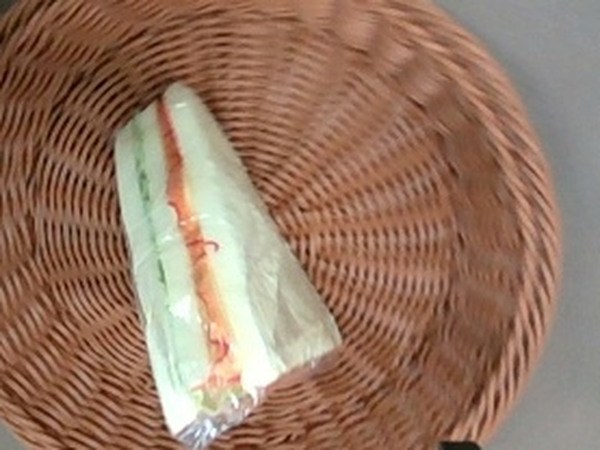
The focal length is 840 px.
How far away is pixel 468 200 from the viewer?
15.60 inches

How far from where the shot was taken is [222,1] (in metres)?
0.375

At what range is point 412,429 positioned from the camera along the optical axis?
418 mm

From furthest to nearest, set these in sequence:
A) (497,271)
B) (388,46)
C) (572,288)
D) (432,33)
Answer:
1. (572,288)
2. (497,271)
3. (388,46)
4. (432,33)

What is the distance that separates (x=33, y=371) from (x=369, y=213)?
0.191 metres

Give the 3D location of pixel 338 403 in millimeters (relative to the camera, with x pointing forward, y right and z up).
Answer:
(448, 20, -93)

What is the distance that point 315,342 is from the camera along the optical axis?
0.378 meters

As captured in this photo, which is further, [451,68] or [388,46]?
[388,46]

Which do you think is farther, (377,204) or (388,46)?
(377,204)

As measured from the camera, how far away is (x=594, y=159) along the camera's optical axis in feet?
1.331

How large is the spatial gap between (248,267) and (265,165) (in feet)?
0.255

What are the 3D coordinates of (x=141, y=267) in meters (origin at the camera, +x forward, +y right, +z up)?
(0.352, -0.067, -0.018)

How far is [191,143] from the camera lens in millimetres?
366

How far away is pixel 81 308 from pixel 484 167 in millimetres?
220

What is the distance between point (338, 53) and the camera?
0.389m

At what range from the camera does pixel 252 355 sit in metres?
0.321

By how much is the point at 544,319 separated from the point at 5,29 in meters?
0.267

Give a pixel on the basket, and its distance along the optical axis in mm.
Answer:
(434, 120), 390 mm
